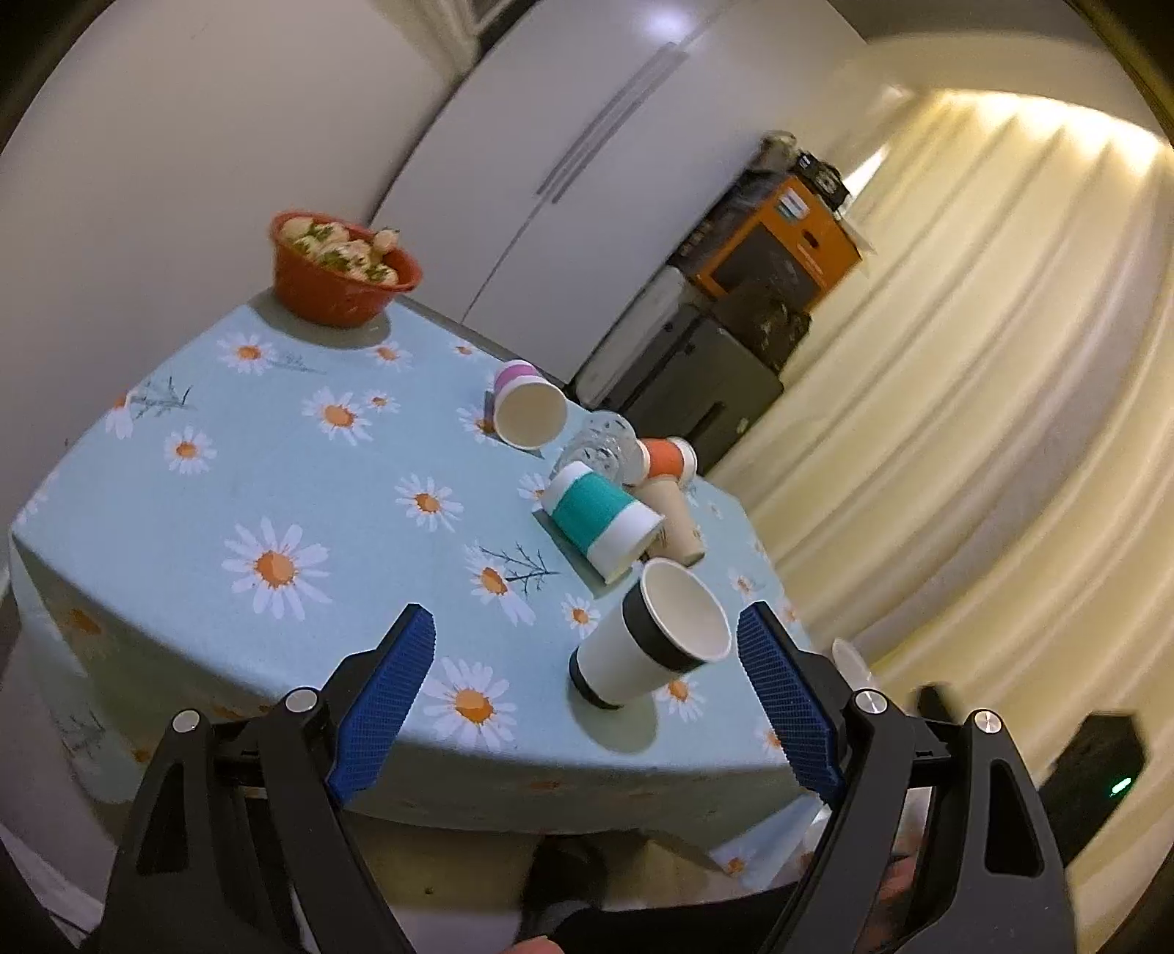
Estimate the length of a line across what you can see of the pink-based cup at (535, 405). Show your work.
Actual size ≈ 7.1 cm
Endpoints: (494, 405), (566, 405)
Size in pixels = 566 − 494 = 72 px
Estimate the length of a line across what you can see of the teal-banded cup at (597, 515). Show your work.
Actual size ≈ 6.0 cm
Endpoints: (572, 543), (621, 489)
Size in pixels = √((621 − 572)² + (543 − 489)²) = 73 px
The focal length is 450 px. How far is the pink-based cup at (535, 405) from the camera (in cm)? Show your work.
Depth = focal length × actual size ÷ size in pixels = 450 × 7.1 ÷ 72 = 44.4 cm
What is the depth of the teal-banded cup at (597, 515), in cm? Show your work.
Depth = focal length × actual size ÷ size in pixels = 450 × 6.0 ÷ 73 = 37.0 cm
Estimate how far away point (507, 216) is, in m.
1.362
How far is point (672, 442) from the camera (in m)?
0.574
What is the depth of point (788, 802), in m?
0.441
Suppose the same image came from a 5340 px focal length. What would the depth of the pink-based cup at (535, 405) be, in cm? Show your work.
Depth = focal length × actual size ÷ size in pixels = 5340 × 7.1 ÷ 72 = 526.6 cm
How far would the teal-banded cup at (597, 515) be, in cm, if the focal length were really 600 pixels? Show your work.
Depth = focal length × actual size ÷ size in pixels = 600 × 6.0 ÷ 73 = 49.3 cm
